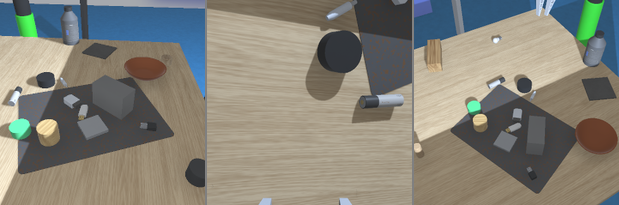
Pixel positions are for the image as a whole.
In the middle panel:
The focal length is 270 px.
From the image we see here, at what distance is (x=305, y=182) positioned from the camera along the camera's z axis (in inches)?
14.94

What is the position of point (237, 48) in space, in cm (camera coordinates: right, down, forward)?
(-8.3, -6.2, 31.5)

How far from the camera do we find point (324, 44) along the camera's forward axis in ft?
1.090

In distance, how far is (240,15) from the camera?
310 millimetres

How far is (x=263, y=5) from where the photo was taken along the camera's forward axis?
0.317m

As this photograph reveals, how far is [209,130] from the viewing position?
319mm

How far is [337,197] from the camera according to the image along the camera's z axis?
0.404 meters

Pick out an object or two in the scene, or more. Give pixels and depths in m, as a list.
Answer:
- cap (339, 52): 0.336 m
- battery (381, 101): 0.380 m
- plug (340, 10): 0.341 m

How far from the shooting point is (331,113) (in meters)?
0.375

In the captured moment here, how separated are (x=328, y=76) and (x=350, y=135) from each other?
0.308 ft

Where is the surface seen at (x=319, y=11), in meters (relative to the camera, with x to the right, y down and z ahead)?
(0.013, -0.114, 0.343)

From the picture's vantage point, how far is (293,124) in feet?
1.171
